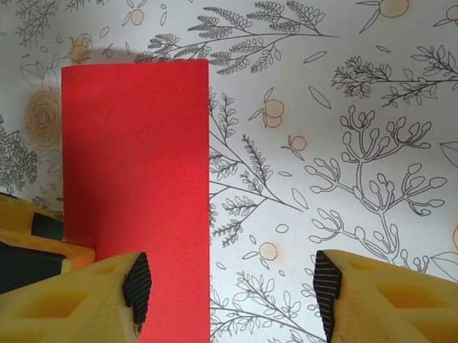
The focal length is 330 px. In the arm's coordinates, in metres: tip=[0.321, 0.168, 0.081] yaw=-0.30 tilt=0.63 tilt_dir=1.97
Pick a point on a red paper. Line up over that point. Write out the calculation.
Red paper: at (135, 121)
Going straight down, the gripper lands at: (291, 219)
Offset right in the picture ≈ -0.085 m
Offset up in the picture ≈ 0.051 m
Picture right, in the arm's axes = (cos(yaw), sin(yaw)) = (cos(-0.30), sin(-0.30)) = (0.955, -0.296)
Picture up, in the arm's axes = (-sin(yaw), cos(yaw)) = (0.296, 0.955)
Move = offset right × picture right + offset up × picture up = -0.085 × (0.955, -0.296) + 0.051 × (0.296, 0.955) = (-0.066, 0.074) m
New position = tip + move = (0.321, 0.168) + (-0.066, 0.074) = (0.255, 0.242) m
Length of the move = √((-0.066)² + 0.074²) = 0.099 m
Already lined up (within 0.02 m)? 0.099 ≥ 0.02, so no
